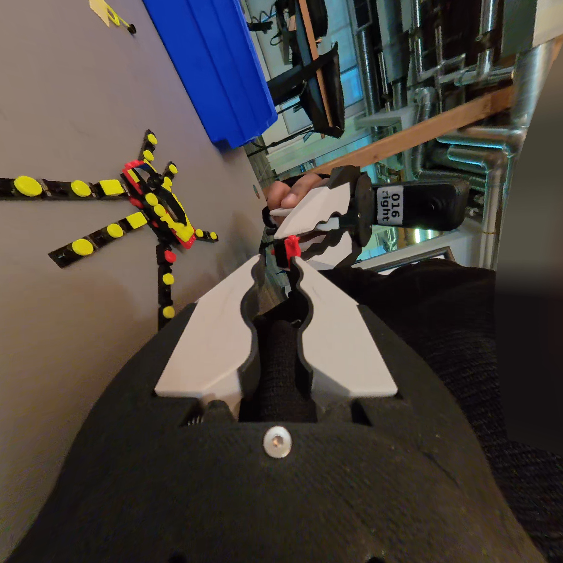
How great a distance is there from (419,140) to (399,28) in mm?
2906

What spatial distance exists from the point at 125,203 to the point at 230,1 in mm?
296

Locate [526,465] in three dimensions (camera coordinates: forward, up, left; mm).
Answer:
(147, -114, -152)

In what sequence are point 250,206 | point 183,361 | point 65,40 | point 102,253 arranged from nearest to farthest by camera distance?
point 183,361 < point 102,253 < point 65,40 < point 250,206

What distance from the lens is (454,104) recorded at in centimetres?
317.2

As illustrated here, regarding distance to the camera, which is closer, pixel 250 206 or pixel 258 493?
pixel 258 493

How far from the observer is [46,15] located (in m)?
0.145

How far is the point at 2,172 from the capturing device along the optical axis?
9.9cm

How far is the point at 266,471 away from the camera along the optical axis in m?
0.046

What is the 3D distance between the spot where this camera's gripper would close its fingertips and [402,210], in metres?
0.162

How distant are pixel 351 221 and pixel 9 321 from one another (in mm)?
237

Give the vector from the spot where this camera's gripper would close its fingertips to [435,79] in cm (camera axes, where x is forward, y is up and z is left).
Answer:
(296.1, 264.7, -203.1)

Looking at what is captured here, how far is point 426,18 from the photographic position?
3.170 m

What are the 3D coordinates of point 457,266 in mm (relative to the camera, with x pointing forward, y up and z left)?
(345, 22, -257)

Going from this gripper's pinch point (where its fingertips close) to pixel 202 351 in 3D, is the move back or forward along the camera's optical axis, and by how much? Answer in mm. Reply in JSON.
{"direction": "back", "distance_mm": 78}

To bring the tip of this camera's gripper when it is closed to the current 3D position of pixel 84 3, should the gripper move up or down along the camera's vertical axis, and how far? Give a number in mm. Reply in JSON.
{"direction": "up", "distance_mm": 199}

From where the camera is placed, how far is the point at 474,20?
8.795ft

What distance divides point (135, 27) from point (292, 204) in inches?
9.47

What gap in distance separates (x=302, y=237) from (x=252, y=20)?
6.159m

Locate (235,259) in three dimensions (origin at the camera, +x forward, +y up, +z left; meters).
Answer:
(0.307, 0.028, 0.060)

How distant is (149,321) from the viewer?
0.485 feet

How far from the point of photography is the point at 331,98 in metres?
1.366

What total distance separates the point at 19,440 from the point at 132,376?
0.181ft

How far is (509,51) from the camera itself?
1.849 m

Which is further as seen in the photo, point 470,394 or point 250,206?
point 250,206

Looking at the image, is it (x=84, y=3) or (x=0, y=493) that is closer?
(x=0, y=493)

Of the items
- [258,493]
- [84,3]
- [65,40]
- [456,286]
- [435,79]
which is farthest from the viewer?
[435,79]
